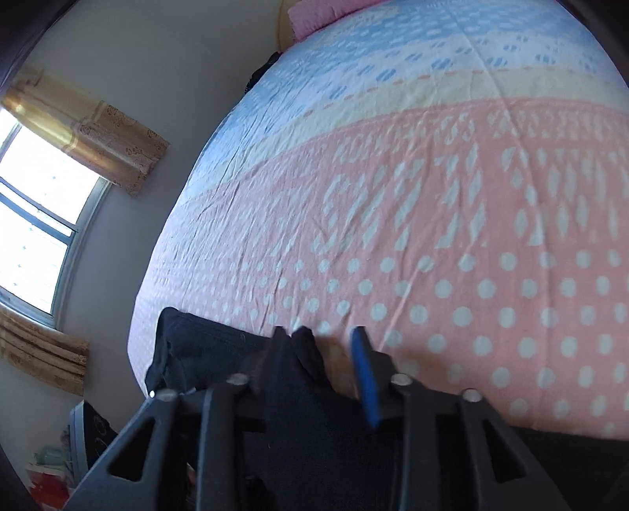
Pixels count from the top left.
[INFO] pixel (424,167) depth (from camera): 152 mm
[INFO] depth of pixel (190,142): 1245 mm
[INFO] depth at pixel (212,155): 522 mm
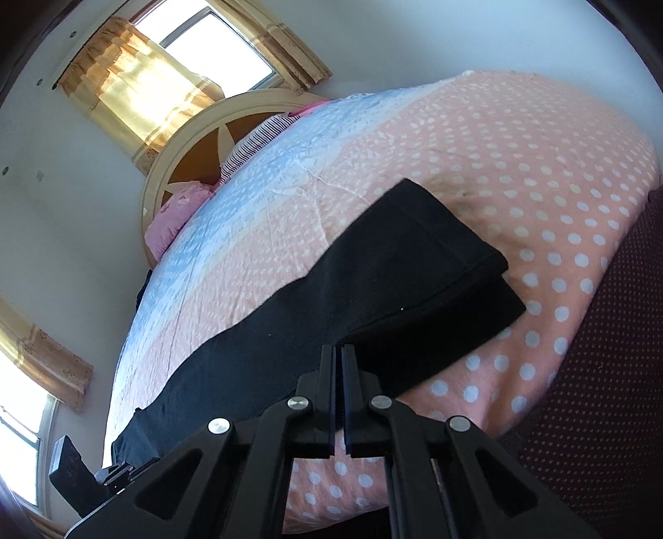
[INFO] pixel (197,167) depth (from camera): 1561 mm
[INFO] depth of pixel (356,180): 308 mm
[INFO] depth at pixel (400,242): 169 mm
